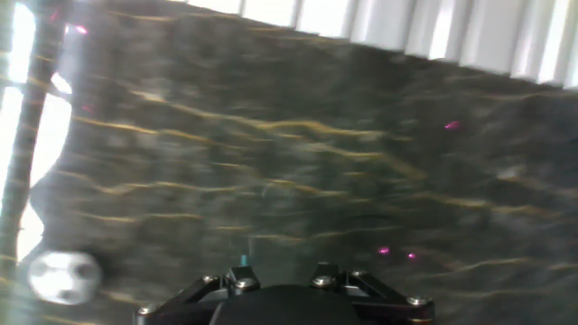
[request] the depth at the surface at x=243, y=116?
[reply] approx. 29.6 cm
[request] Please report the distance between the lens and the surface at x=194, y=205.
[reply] approx. 29.8 cm
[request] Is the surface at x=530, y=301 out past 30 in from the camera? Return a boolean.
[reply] false
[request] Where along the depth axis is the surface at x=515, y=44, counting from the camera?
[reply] approx. 29.7 cm
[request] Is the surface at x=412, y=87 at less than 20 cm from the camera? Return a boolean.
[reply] false
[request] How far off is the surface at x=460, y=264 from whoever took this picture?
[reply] approx. 29.7 cm
